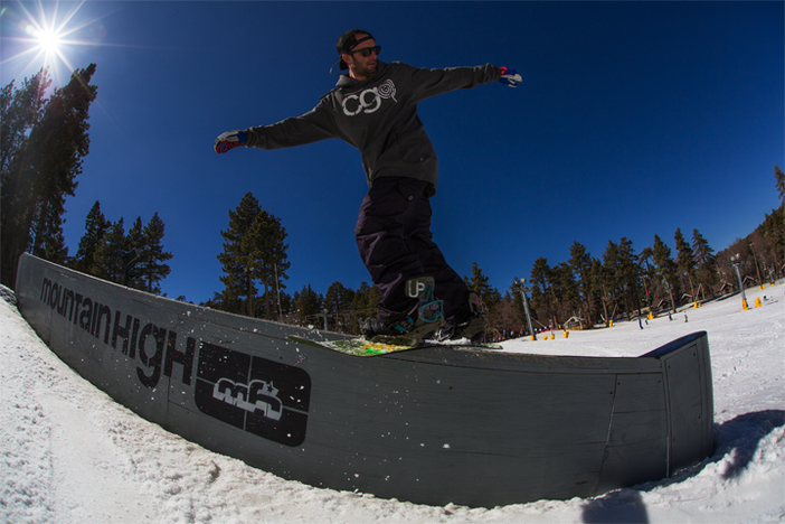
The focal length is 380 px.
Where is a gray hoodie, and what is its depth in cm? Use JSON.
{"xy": [377, 118], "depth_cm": 236.0}
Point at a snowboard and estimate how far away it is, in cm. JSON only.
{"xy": [382, 348], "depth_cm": 183.4}
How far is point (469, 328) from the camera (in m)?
2.389
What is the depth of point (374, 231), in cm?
211.2
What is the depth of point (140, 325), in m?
2.408
